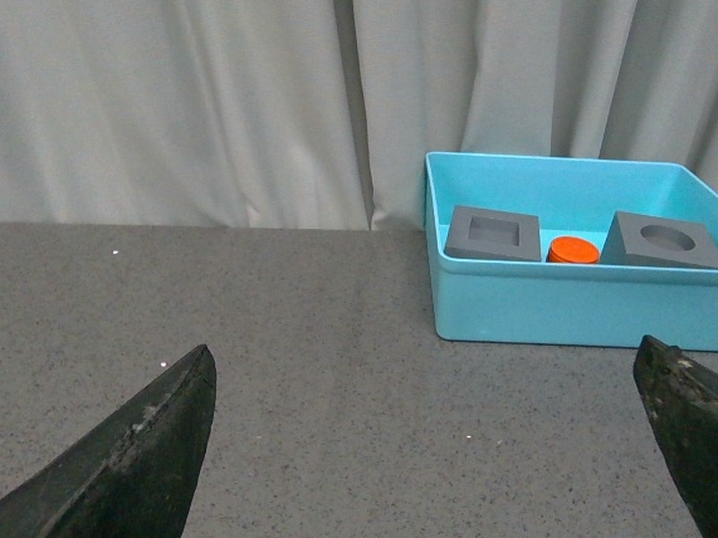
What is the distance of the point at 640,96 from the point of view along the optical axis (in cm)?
58.9

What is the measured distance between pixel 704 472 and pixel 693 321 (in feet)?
1.478

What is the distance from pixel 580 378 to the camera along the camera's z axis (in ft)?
1.474

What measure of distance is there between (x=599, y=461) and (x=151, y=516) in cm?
38.7

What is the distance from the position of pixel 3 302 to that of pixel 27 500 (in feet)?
1.894

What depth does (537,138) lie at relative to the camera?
23.73 inches

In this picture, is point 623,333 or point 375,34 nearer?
point 623,333

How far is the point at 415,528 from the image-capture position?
1.101 feet

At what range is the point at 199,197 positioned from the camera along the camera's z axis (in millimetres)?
643

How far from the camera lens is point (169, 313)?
520mm

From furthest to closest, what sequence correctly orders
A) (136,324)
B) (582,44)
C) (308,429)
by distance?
(582,44) → (136,324) → (308,429)

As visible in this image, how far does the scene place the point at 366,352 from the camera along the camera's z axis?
1.561 ft

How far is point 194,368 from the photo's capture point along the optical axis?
0.088 meters

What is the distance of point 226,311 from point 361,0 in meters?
0.341

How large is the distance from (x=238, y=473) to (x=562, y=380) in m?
0.287

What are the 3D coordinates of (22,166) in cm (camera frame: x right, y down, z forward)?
(-42.0, -12.8, 63.0)

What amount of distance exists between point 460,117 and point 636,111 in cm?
21.7

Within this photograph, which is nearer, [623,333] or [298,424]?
[298,424]

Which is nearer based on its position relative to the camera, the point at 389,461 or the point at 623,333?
the point at 389,461

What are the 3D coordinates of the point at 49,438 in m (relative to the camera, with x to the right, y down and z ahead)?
(-0.241, 0.132, 0.395)

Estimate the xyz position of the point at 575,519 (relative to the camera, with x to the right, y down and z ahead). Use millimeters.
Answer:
(149, 173, 340)

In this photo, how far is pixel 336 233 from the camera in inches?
25.94

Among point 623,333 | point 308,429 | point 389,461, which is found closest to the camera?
point 389,461
